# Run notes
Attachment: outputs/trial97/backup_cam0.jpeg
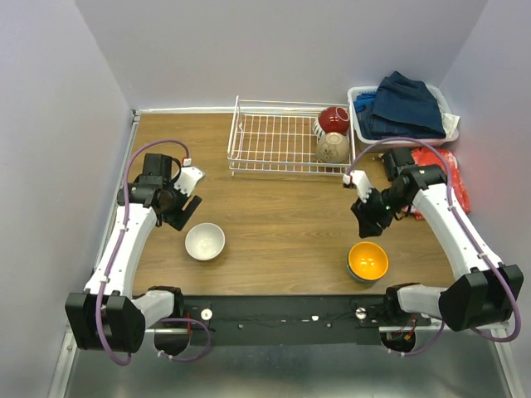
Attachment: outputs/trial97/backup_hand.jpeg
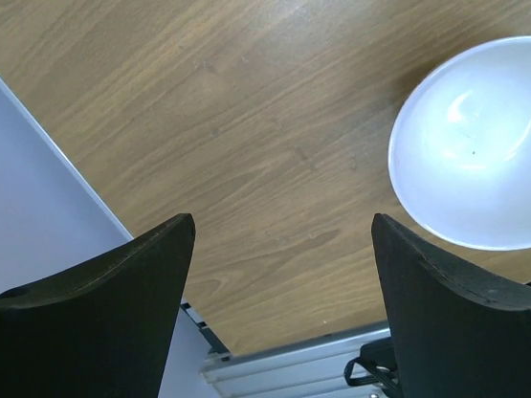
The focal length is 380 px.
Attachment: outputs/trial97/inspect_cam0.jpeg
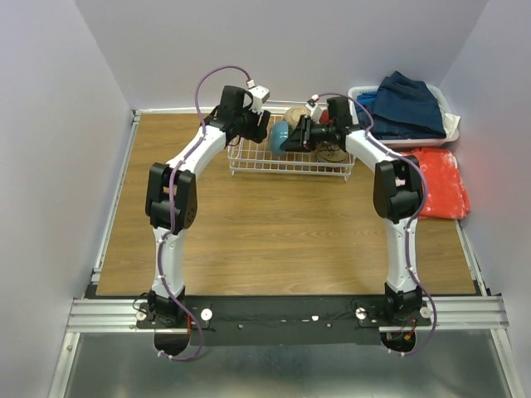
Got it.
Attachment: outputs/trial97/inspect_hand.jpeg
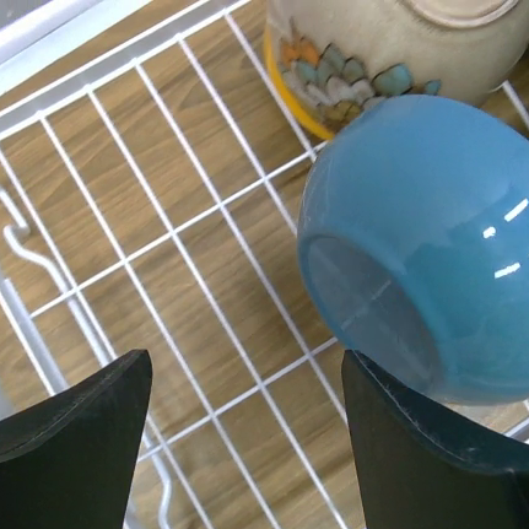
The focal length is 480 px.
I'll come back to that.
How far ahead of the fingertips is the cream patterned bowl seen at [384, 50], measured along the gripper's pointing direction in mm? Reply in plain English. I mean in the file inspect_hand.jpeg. Around 97 millimeters forward.
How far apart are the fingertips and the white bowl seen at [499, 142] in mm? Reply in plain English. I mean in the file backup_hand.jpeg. It's 164 millimeters.
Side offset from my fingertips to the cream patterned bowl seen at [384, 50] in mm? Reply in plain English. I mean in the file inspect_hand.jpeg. Estimate: 49 millimeters to the right.
